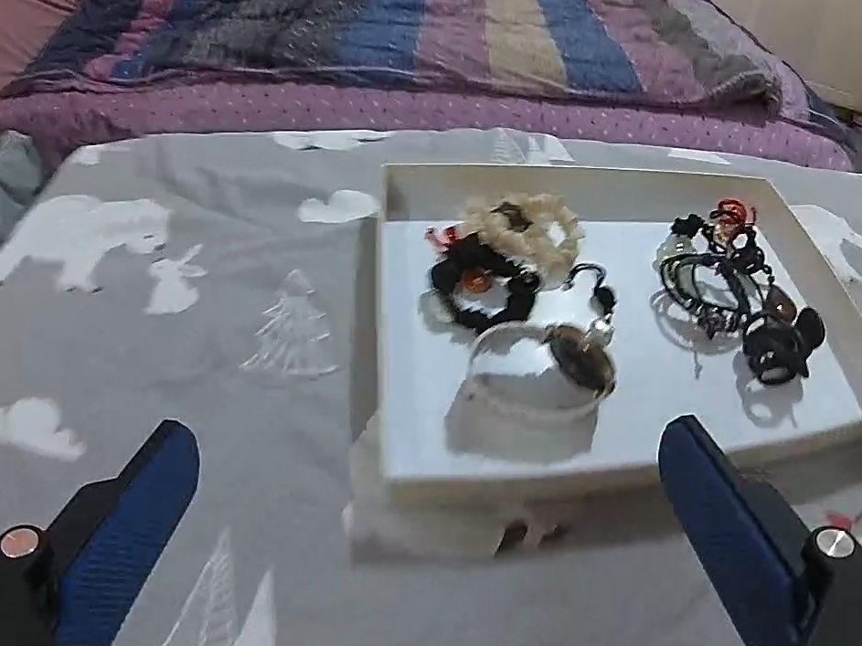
If a lid made to fit the black scrunchie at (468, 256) were put over the white tray at (671, 371), would it be too small? Yes.
If you rescaled a life-size picture of the black scrunchie to the real size of the white tray at (671, 371), would it get smaller? No.
